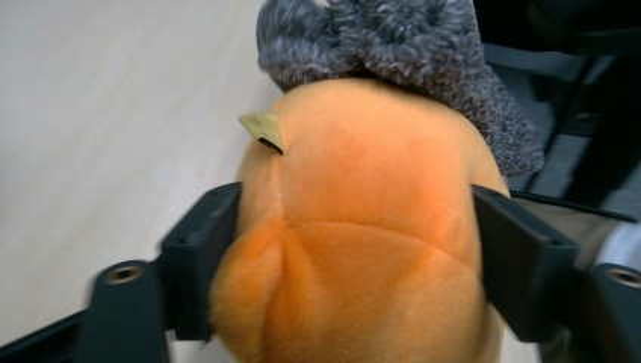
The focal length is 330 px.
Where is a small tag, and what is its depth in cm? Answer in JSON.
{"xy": [259, 123], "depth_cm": 9.5}
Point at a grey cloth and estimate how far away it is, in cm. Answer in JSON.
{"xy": [404, 41], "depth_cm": 9.6}
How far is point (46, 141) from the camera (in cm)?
24.6
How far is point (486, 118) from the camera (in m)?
0.148
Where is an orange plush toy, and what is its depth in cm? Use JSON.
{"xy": [348, 285], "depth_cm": 7.4}
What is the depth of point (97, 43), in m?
0.325
